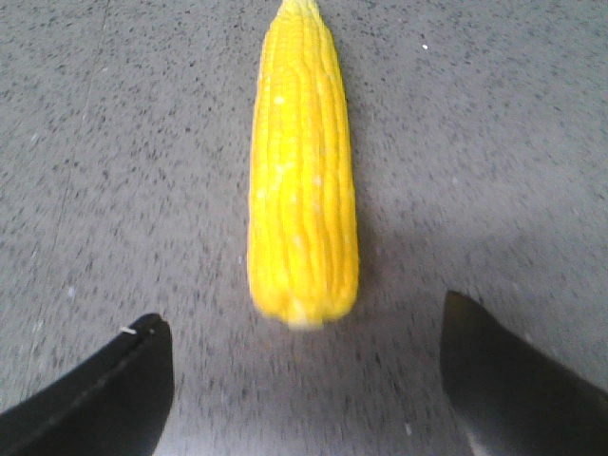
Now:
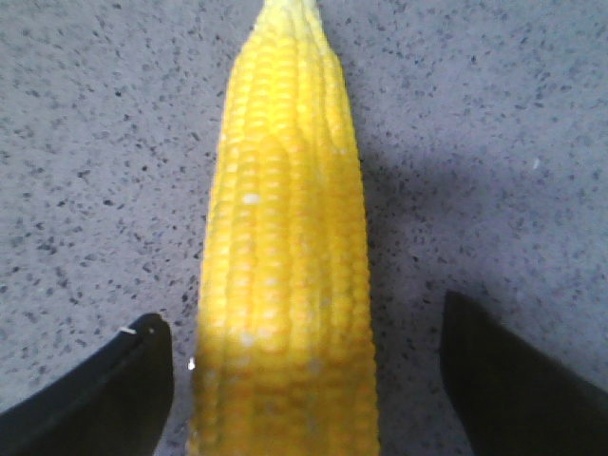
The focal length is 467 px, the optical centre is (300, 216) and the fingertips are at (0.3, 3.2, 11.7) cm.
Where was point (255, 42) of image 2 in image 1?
[277, 20]
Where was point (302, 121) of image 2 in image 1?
[307, 59]
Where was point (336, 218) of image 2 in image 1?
[328, 111]
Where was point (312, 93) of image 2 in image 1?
[312, 44]
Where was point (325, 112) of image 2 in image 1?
[320, 56]
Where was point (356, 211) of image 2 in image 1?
[340, 110]
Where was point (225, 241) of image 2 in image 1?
[264, 126]
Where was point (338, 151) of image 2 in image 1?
[329, 77]
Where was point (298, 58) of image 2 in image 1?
[304, 26]
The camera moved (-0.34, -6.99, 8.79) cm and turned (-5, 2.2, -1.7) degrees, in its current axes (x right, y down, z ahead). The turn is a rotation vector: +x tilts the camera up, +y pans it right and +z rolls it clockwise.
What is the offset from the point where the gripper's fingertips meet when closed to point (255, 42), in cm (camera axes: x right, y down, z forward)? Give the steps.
In image 1: (277, 20)
Lens distortion: small
With the camera's turn undone = (277, 20) rotated by (5, -2.2, 1.7) degrees = (264, -31)
Disparity in y = -31 - 42 = -73 px
Pixels from centre = -31 - 216 = -247 px
Depth = (focal length * move down - pixels from centre * move ahead) / disparity = (467 * (-6.99) - (-247) * 8.79) / (-73) = (-3264.33 - (-2171.13)) / (-73) = -1093.2 / (-73) = 15.0 cm
Right of the camera = (x - centre x) * depth / focal length = (255 - 300) * 15.0 / 467 = -1.4 cm
Down from the camera = (y - centre y) * depth / focal length = (42 - 216) * 15.0 / 467 = -5.6 cm
From the fingertips = (right, down, depth) - fingertips = (-1.4, -5.6, 15.0) - (0.3, 3.2, 11.7) = (-1.7, -8.8, 3.3) cm
If I closed now, would that point be between the fingertips? no
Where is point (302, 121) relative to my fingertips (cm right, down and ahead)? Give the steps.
In image 1: (307, 59)
Lens distortion: small
With the camera's turn undone = (307, 59) rotated by (5, -2.2, 1.7) degrees = (294, 12)
Disparity in y = 12 - 121 = -109 px
Pixels from centre = 12 - 216 = -204 px
Depth = (focal length * move down - pixels from centre * move ahead) / disparity = (467 * (-6.99) - (-204) * 8.79) / (-109) = (-3264.33 - (-1793.16)) / (-109) = -1471.17 / (-109) = 13.5 cm
Right of the camera = (x - centre x) * depth / focal length = (302 - 300) * 13.5 / 467 = 0.1 cm
Down from the camera = (y - centre y) * depth / focal length = (121 - 216) * 13.5 / 467 = -2.7 cm
From the fingertips = (right, down, depth) - fingertips = (0.1, -2.7, 13.5) - (0.3, 3.2, 11.7) = (-0.2, -5.9, 1.8) cm
If I closed now, would that point be between the fingertips? no
